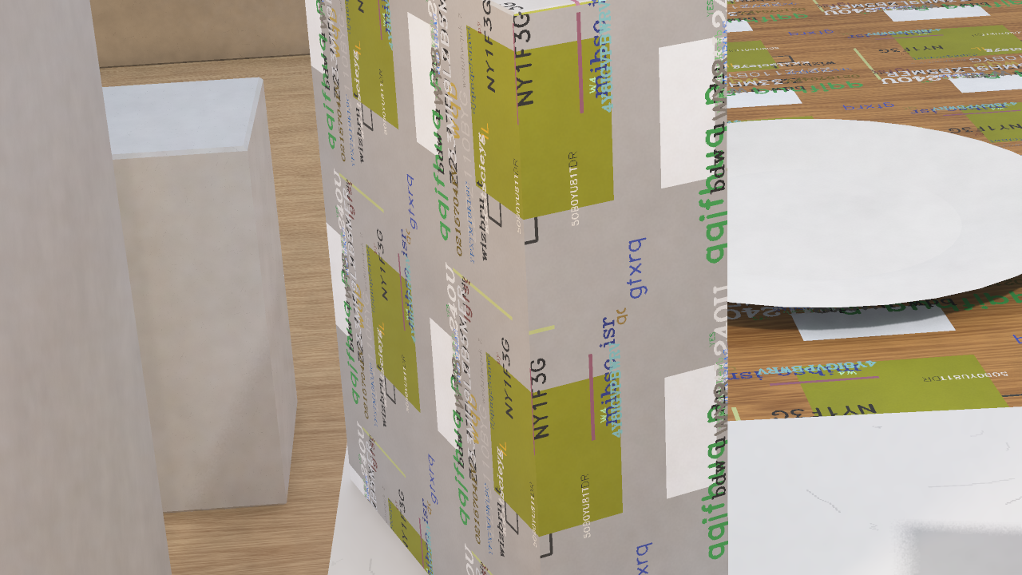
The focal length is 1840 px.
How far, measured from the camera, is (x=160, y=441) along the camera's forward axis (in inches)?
74.85

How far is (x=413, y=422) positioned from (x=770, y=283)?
275 millimetres

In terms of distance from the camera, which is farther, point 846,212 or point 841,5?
point 841,5

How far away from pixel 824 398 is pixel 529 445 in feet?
0.866

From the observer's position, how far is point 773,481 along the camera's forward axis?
0.704 meters

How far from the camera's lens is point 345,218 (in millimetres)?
655

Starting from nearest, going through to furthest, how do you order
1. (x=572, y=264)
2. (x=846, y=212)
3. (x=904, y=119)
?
(x=572, y=264), (x=846, y=212), (x=904, y=119)

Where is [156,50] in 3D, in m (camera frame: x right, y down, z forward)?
(-0.675, -0.450, 3.494)

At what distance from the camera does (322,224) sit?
2693mm

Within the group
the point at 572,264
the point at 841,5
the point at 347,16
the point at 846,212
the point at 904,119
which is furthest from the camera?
the point at 841,5

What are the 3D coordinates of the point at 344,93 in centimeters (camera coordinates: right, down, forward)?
(-5.7, -6.6, 62.6)

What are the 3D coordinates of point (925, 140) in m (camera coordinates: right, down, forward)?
(0.230, -0.082, 1.020)

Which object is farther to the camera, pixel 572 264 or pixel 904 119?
pixel 904 119

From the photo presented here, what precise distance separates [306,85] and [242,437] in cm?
152.9

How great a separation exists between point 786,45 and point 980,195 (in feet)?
1.062

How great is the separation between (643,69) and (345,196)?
0.174 m

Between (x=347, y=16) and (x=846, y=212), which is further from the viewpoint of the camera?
(x=846, y=212)

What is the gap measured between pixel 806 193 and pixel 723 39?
0.475 metres

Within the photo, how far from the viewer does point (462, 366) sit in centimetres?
57.6

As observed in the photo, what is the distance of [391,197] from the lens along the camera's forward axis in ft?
1.981

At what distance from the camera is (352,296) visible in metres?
0.667

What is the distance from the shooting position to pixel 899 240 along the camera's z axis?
2.993ft

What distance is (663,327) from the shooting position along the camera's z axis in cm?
53.9
